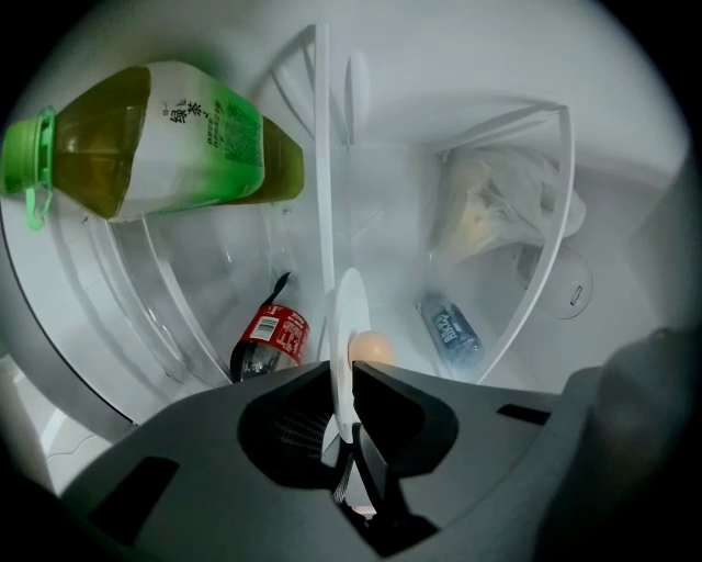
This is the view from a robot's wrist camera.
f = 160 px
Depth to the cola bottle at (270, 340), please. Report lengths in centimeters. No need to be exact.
Approximately 21 cm
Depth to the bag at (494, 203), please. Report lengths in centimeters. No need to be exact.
Approximately 21 cm
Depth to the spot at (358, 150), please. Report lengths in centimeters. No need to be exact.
Approximately 28 cm
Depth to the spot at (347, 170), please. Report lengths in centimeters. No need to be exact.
Approximately 30 cm
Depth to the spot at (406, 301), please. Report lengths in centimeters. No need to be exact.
Approximately 45 cm
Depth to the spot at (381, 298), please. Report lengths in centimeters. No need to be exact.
Approximately 45 cm
